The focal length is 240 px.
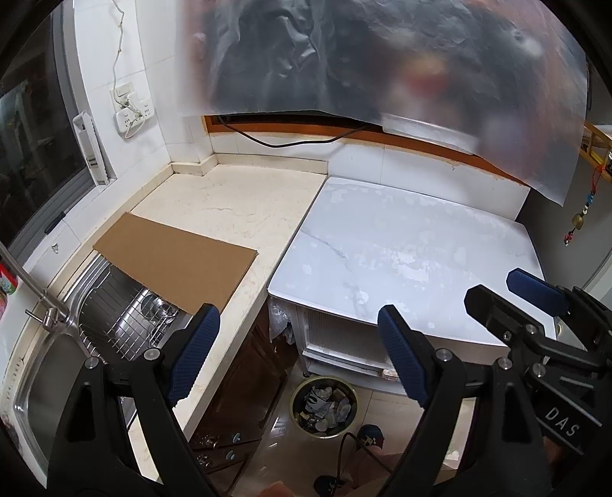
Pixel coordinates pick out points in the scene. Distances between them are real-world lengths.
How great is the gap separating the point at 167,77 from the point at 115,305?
650 mm

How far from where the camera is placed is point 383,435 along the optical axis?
71.5 centimetres

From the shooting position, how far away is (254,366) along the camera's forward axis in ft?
1.552

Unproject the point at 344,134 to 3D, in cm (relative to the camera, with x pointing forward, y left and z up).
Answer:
(54.3, -10.7, 27.2)

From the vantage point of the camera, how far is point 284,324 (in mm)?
486

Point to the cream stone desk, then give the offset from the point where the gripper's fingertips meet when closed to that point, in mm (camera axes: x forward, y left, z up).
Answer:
(230,199), offset (493, 197, 155)

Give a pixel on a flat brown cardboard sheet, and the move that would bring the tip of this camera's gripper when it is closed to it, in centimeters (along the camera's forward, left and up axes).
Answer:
(176,264), offset (32.7, 27.0, -1.2)

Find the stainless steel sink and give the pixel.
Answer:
[57,367]

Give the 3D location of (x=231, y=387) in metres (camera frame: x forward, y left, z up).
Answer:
(0.383, 0.136, -0.283)

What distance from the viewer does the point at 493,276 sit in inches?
14.61

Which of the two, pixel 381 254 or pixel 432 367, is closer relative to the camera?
pixel 432 367

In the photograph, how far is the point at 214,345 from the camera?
335mm

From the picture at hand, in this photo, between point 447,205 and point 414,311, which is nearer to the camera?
point 414,311

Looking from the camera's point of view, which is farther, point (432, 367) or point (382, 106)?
point (382, 106)

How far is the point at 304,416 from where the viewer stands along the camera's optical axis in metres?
0.758

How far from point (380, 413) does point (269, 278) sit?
882 mm

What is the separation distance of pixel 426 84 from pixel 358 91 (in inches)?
6.01

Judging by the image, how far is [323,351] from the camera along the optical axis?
61.7 cm

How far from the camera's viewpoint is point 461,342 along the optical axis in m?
0.304

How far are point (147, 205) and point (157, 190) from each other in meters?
0.089
